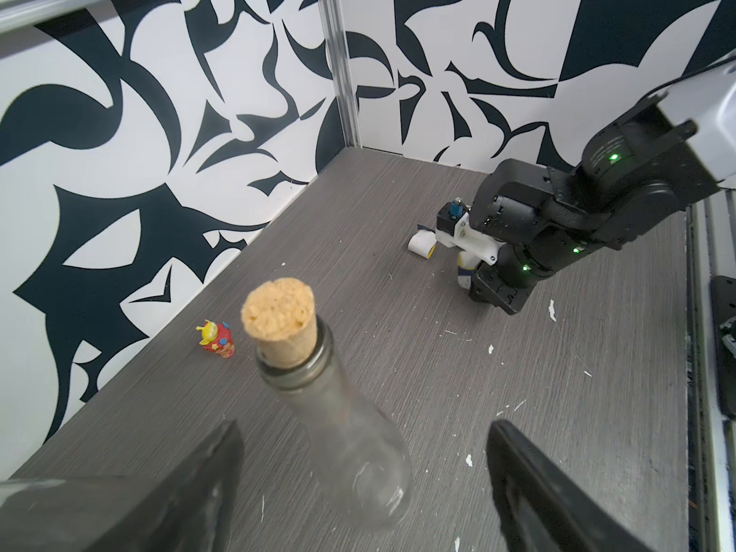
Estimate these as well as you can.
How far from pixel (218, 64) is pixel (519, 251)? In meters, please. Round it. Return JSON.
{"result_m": 0.55}
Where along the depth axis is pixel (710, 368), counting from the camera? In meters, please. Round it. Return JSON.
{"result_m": 0.38}
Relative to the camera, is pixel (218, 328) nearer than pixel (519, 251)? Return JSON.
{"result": false}
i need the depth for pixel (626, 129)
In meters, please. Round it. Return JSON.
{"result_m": 0.25}
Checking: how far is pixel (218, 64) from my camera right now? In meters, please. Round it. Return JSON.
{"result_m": 0.50}
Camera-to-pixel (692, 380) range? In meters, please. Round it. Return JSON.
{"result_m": 0.38}
